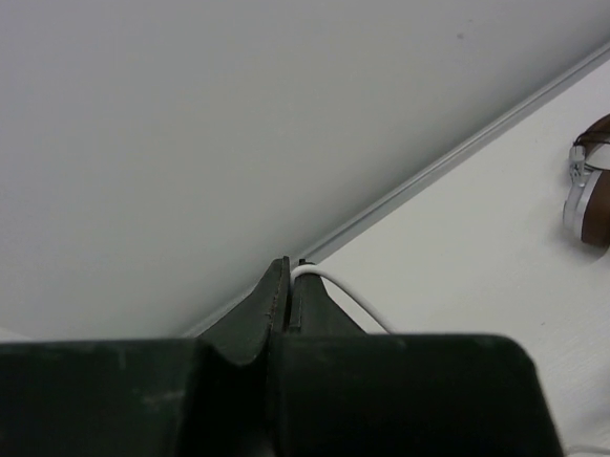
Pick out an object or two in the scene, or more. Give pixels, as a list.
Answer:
- white cable (346,289)

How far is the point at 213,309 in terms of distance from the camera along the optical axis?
0.702m

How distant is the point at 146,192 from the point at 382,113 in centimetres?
33.2

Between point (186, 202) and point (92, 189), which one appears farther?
point (186, 202)

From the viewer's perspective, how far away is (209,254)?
0.622m

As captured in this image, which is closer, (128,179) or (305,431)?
(305,431)

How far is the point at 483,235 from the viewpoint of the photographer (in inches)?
20.41

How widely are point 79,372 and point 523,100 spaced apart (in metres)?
0.728

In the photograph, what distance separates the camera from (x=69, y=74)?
0.411m

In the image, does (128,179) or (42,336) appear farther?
(42,336)

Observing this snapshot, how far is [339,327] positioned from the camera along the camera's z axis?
0.283 ft

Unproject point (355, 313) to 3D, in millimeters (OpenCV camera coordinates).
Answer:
(68, 114, 552)

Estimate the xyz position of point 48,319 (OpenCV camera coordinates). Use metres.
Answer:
(-0.371, 0.132, 0.602)

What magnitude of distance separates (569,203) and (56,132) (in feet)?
1.817

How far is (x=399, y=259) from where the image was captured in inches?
22.12

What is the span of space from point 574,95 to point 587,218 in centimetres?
24.9

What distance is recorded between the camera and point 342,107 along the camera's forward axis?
54.0 centimetres

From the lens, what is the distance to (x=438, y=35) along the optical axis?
0.518 m
